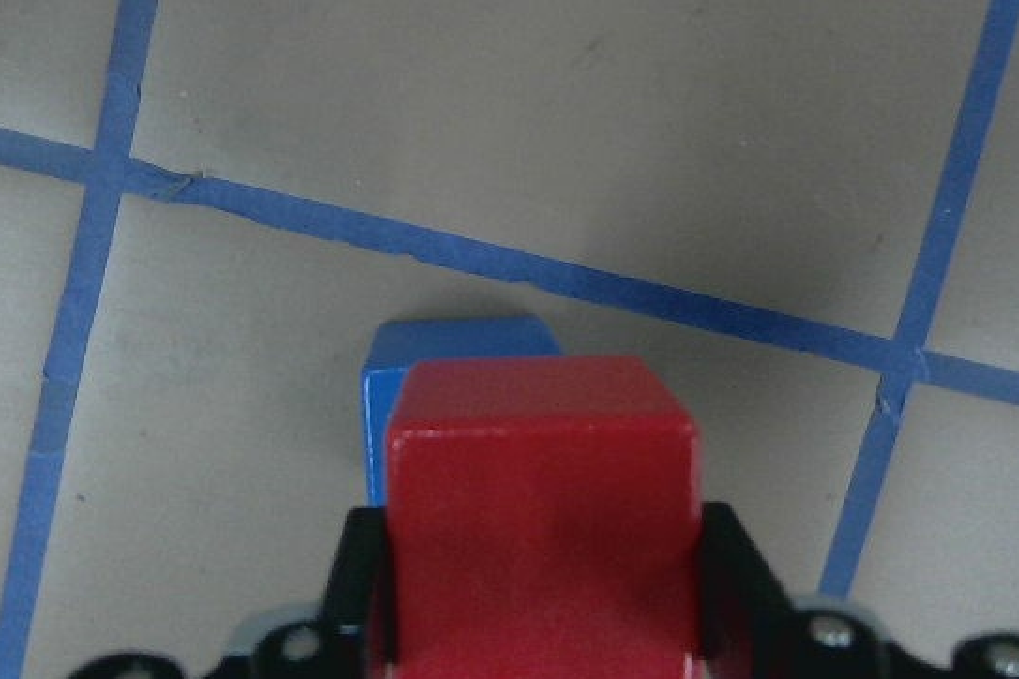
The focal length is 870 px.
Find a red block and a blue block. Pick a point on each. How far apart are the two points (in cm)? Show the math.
Red block: pixel (547, 509), depth ≈ 14.0 cm
Blue block: pixel (517, 336), depth ≈ 23.0 cm
Offset across the image ≈ 1.8 cm
Depth offset = 23.0 - 14.0 = 9.0 cm
Straight-line distance = √(offset across the image² + depth offset²) = √(1.8² + 9.0²) = 9.2 cm
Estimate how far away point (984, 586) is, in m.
0.269
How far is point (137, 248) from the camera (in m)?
0.246
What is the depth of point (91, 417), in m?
0.251
